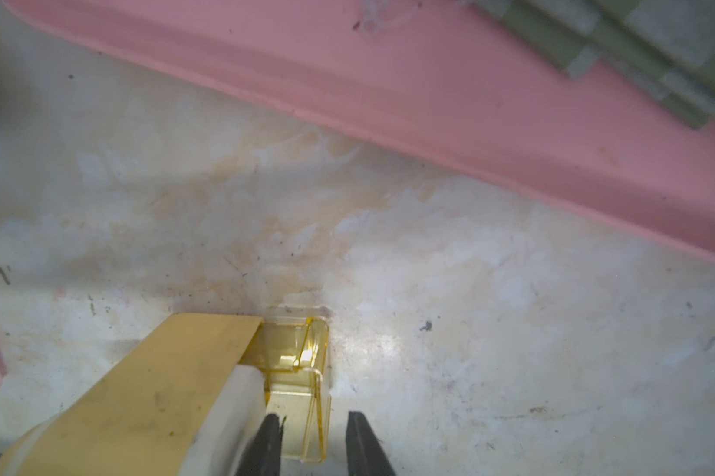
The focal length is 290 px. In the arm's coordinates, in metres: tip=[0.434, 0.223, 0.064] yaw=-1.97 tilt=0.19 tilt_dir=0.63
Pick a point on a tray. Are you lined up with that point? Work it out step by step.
Tray: at (301, 350)
Spot straight below the gripper: (334, 323)
Gap right in the picture: about -0.013 m
Gap up in the picture: about -0.007 m
Picture right, in the arm's axes = (cos(yaw), sin(yaw)) = (cos(-1.97), sin(-1.97)) = (-0.389, -0.921)
Picture up, in the arm's axes = (-sin(yaw), cos(yaw)) = (0.921, -0.389)
Move = gap right * picture right + gap up * picture up = -0.013 * (-0.389, -0.921) + (-0.007) * (0.921, -0.389) = (-0.001, 0.015) m
Target = tip + move = (0.434, 0.223) + (-0.001, 0.015) = (0.433, 0.238) m
Distance to move = sqrt((-0.001)^2 + 0.015^2) = 0.015 m
Lined up (within 0.02 m)? 0.015 < 0.02, so yes
